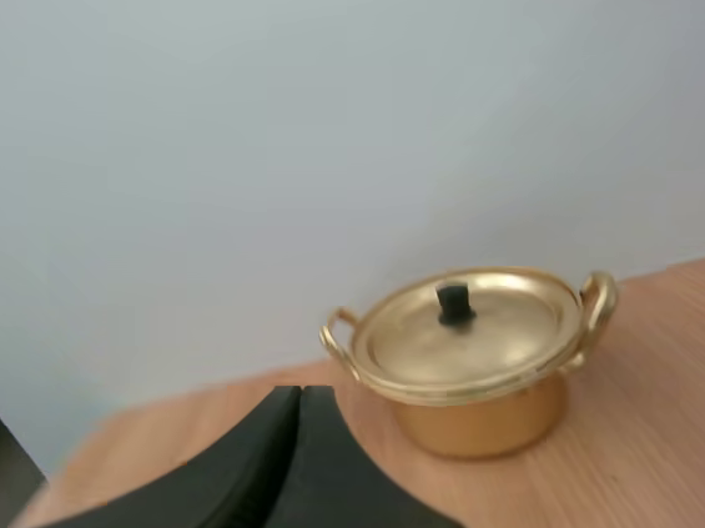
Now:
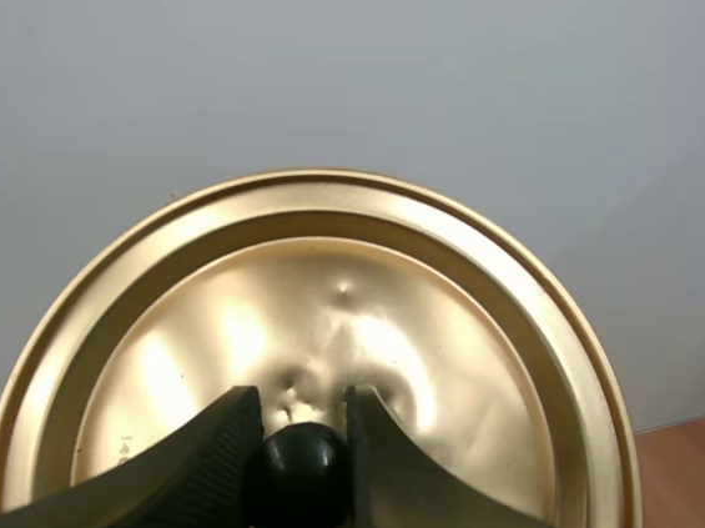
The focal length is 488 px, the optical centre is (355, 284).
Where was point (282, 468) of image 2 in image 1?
moved
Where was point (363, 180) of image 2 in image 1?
moved
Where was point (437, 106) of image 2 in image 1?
out of view
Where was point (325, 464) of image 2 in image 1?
moved
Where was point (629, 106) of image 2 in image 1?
out of view
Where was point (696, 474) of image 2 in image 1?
out of view
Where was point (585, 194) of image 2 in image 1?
out of view
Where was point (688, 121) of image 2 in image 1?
out of view
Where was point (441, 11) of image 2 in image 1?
out of view
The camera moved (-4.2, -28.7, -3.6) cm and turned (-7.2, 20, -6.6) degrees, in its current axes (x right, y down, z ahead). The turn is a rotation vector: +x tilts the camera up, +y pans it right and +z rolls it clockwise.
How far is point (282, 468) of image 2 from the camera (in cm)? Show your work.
Same point in image 1: it moved, so can't triangulate
Depth: about 11.0 cm
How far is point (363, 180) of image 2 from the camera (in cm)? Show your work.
Same point in image 1: it moved, so can't triangulate
Depth: about 14.4 cm
